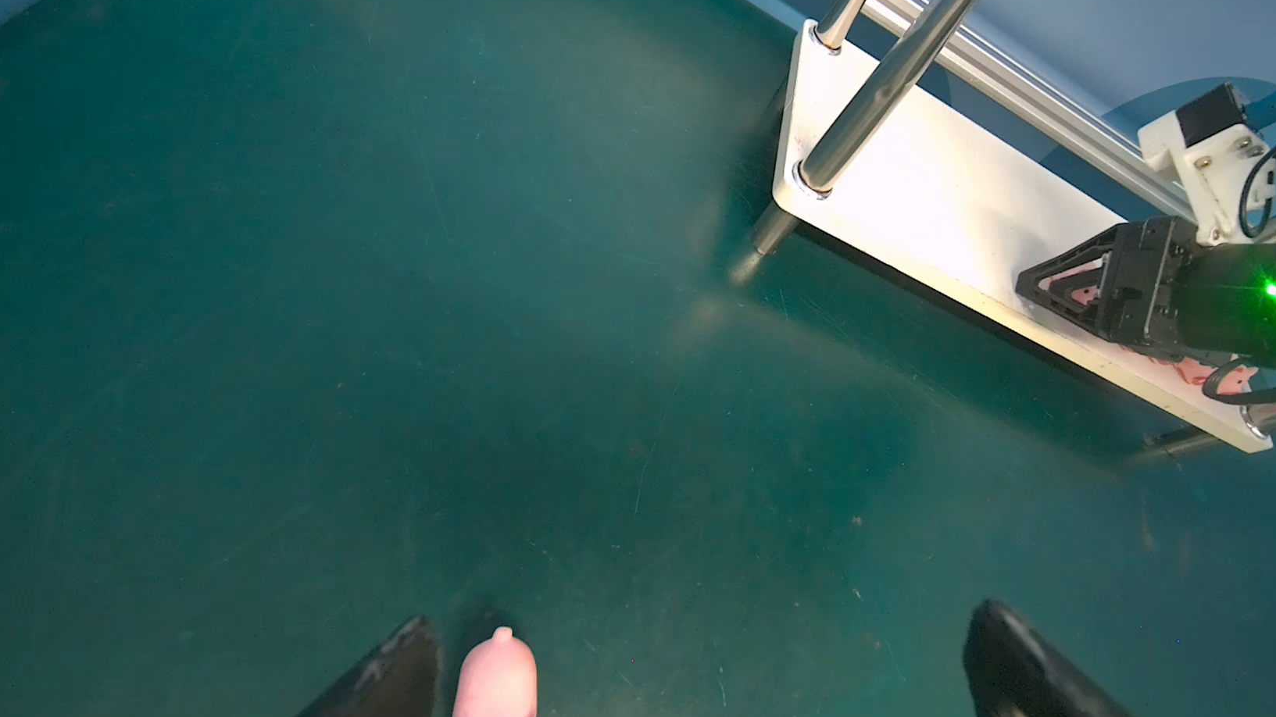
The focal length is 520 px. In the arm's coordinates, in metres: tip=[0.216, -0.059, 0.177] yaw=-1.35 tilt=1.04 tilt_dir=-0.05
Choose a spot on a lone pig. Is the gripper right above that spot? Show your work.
Lone pig: pixel (495, 693)
Going straight down, the gripper lands at: (531, 639)
Gap right in the image ≈ -0.015 m
Gap up in the image ≈ -0.016 m
Image right, in the arm's axes = (cos(yaw), sin(yaw)) = (cos(-1.35), sin(-1.35)) = (0.219, -0.976)
Image up, in the arm's axes = (-sin(yaw), cos(yaw)) = (0.976, 0.219)
Move = gap right × image right + gap up × image up = -0.015 × (0.219, -0.976) + (-0.016) × (0.976, 0.219) = (-0.019, 0.011) m
Goal = tip + move = (0.216, -0.059) + (-0.019, 0.011) = (0.197, -0.048) m
Length of the move = √((-0.019)² + 0.011²) = 0.022 m
Lined up (within 0.02 m)? 0.022 ≥ 0.02, so no
